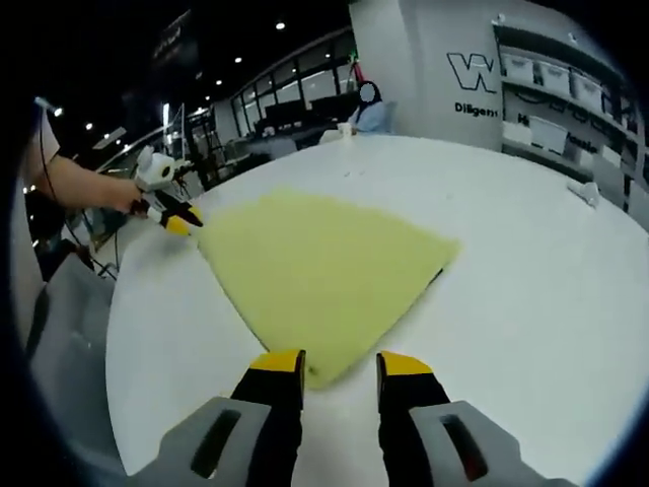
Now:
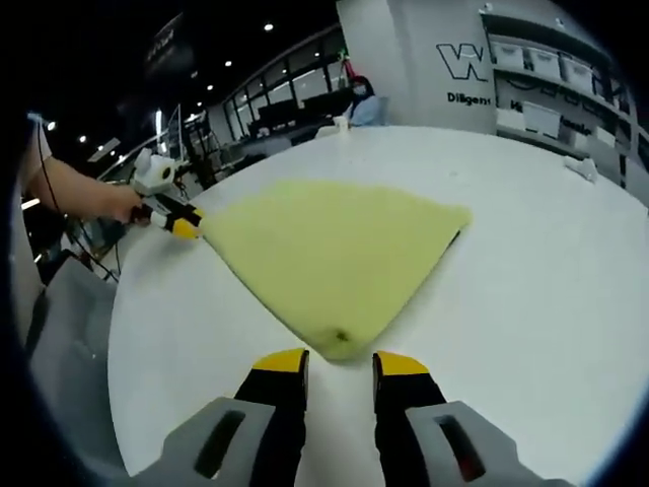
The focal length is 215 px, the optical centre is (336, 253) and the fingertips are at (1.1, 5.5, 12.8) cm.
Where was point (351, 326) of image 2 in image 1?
[323, 359]
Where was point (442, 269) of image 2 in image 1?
[426, 300]
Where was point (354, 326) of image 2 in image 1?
[326, 358]
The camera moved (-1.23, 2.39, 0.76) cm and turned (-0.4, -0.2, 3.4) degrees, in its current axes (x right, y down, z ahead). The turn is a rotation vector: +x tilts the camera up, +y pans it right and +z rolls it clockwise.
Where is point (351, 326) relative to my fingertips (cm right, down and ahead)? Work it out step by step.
In image 1: (323, 359)
Lens distortion: too large to triangulate
Estimated depth ≈ 13.6 cm
Right of the camera ≈ 1.0 cm
Down from the camera ≈ 4.8 cm
From the fingertips = (right, down, depth) - fingertips = (1.0, 4.8, 13.6) - (1.1, 5.5, 12.8) = (-0.1, -0.7, 0.8) cm
Would the fingertips close on that exact spot? maybe
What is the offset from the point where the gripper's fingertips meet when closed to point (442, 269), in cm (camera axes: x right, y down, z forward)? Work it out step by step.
In image 1: (426, 300)
Lens distortion: too large to triangulate
Estimated depth ≈ 16.5 cm
Right of the camera ≈ 9.0 cm
Down from the camera ≈ 1.4 cm
From the fingertips = (right, down, depth) - fingertips = (9.0, 1.4, 16.5) - (1.1, 5.5, 12.8) = (7.9, -4.1, 3.7) cm
Would the fingertips close on that exact spot? no
